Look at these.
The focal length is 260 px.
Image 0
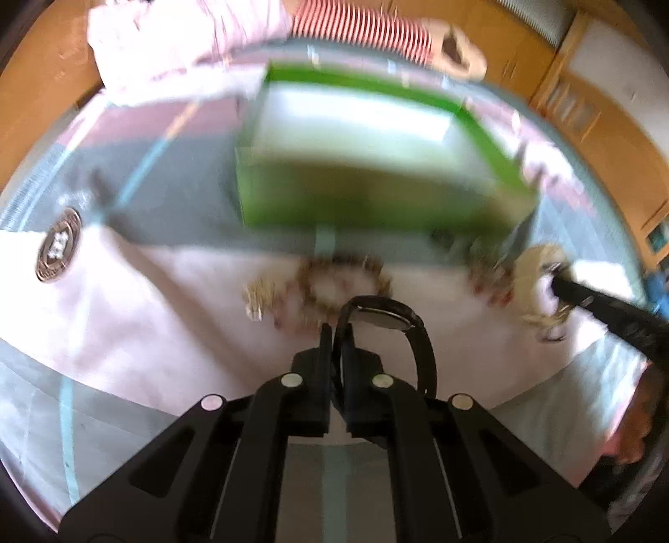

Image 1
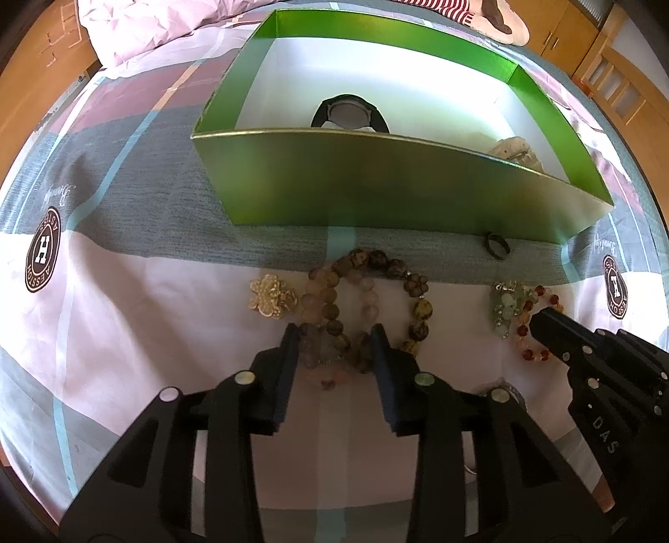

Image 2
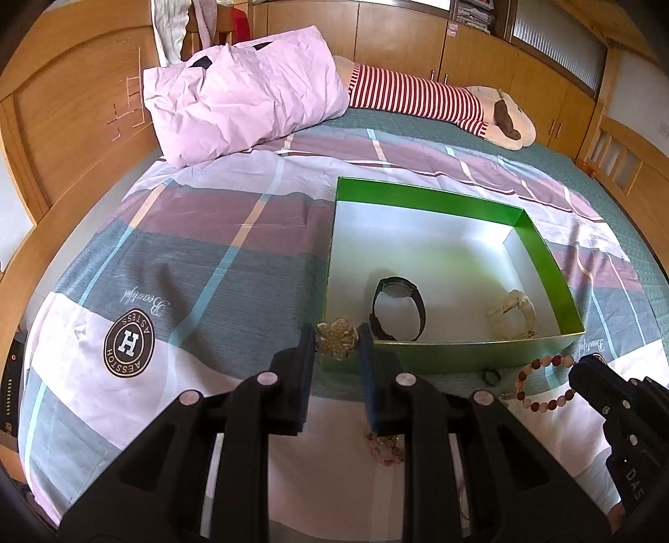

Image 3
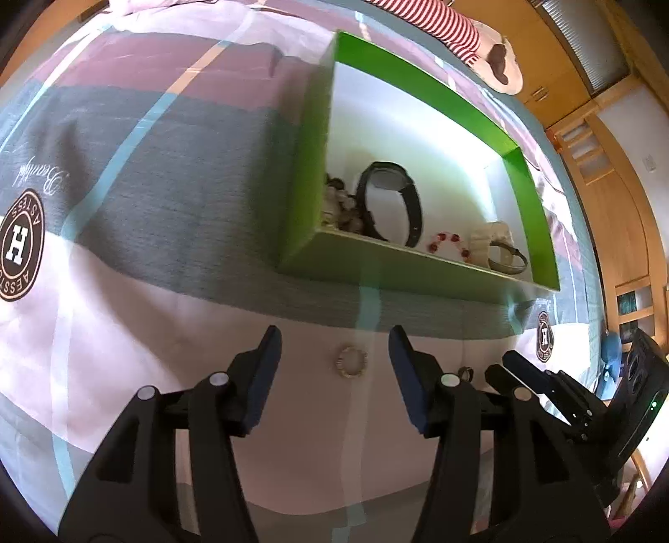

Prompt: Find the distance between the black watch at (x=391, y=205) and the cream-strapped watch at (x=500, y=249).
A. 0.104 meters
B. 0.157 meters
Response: B. 0.157 meters

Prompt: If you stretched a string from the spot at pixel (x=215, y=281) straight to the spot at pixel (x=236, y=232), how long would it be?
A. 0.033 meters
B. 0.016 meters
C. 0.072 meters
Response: A. 0.033 meters

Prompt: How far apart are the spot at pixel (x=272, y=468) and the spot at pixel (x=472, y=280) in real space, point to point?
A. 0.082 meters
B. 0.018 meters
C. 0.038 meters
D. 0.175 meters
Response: D. 0.175 meters

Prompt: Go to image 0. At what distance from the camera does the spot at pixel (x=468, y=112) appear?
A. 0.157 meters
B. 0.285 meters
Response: B. 0.285 meters

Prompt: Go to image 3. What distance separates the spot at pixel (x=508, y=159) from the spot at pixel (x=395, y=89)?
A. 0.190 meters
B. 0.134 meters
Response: A. 0.190 meters

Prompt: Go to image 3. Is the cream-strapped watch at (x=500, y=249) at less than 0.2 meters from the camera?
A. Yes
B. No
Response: B. No

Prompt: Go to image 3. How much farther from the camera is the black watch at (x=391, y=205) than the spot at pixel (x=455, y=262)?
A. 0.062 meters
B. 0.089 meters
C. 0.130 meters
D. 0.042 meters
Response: B. 0.089 meters

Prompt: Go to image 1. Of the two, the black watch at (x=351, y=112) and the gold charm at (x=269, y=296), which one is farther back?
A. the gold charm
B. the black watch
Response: B. the black watch

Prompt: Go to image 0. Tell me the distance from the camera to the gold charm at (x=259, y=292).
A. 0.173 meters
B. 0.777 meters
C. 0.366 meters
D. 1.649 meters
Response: A. 0.173 meters

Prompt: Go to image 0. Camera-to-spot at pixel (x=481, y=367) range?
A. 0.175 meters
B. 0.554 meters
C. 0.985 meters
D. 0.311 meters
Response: A. 0.175 meters

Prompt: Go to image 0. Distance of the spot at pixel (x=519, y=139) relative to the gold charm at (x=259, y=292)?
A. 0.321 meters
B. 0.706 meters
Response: B. 0.706 meters

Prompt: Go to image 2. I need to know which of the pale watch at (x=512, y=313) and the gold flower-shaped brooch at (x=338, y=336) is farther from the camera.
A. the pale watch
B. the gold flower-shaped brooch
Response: A. the pale watch

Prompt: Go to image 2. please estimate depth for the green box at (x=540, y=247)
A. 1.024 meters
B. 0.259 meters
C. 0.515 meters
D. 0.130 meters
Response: B. 0.259 meters

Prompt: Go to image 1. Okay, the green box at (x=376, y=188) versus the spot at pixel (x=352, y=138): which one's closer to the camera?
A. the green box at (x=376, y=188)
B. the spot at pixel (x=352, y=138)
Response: B. the spot at pixel (x=352, y=138)

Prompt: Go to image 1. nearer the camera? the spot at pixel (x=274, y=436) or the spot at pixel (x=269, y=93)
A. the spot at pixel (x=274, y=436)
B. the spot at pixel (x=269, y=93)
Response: A. the spot at pixel (x=274, y=436)

